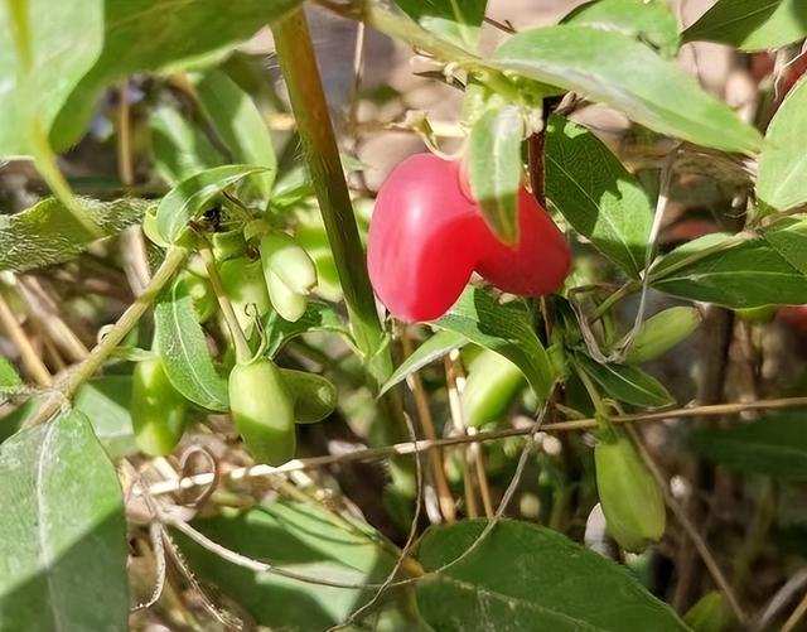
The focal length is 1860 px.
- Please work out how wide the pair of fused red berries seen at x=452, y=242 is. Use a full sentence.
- To grasp the pair of fused red berries seen at x=452, y=242, the gripper must open about 14mm.
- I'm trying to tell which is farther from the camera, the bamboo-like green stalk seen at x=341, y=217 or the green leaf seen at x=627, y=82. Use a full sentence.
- Comparing the green leaf seen at x=627, y=82 and the bamboo-like green stalk seen at x=341, y=217, the more distant object is the bamboo-like green stalk.
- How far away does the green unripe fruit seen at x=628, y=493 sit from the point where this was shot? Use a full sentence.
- In this image, the depth of the green unripe fruit seen at x=628, y=493 is roughly 150mm.
